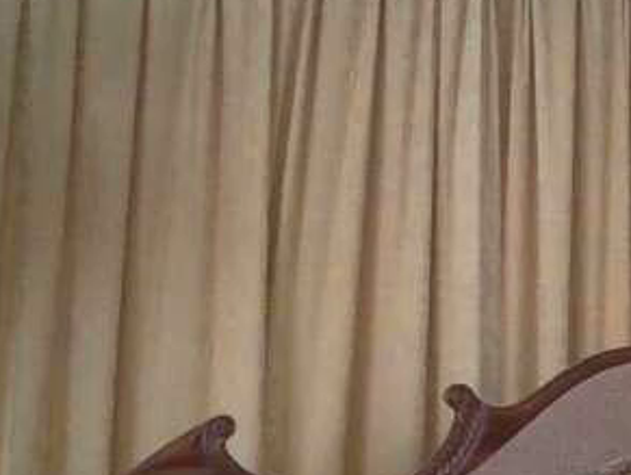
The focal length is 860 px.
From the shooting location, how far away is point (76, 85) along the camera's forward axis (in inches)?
100.79

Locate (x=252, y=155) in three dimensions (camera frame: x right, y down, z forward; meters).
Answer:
(-0.171, -0.232, 2.553)

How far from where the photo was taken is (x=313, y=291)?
8.348 ft

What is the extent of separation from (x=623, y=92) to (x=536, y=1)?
0.400m

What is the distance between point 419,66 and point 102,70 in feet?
2.952

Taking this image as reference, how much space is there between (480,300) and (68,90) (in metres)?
1.297

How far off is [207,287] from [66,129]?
575 millimetres

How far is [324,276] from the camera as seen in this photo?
8.347 ft

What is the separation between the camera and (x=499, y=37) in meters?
2.677

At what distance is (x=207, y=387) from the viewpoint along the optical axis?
2496 mm

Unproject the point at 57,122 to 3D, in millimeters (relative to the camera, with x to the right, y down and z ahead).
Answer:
(-694, -309, 2543)

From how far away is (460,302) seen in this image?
250.7cm

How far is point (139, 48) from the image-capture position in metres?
2.585

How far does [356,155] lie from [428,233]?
313mm

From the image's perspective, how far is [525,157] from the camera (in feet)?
8.637

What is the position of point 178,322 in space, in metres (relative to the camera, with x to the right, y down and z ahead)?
(-0.376, 0.243, 2.508)

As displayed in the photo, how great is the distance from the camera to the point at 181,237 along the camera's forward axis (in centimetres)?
253.4

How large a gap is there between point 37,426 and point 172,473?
0.682 metres
